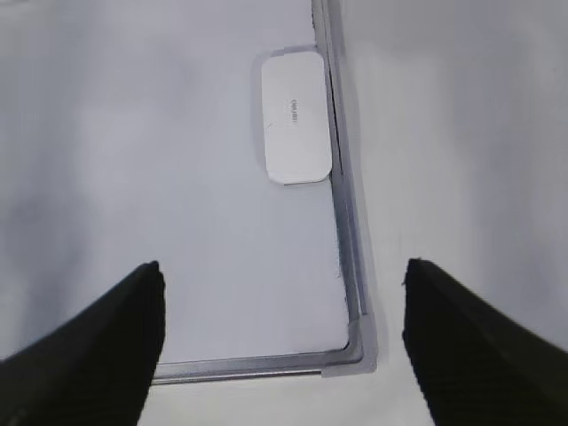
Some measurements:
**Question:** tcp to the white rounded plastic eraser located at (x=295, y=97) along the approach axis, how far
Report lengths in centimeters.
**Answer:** 31.9

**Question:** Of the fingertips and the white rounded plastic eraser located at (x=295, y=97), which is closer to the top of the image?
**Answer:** the white rounded plastic eraser located at (x=295, y=97)

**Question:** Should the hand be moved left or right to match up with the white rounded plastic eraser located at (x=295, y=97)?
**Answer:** right

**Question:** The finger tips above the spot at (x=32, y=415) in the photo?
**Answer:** yes

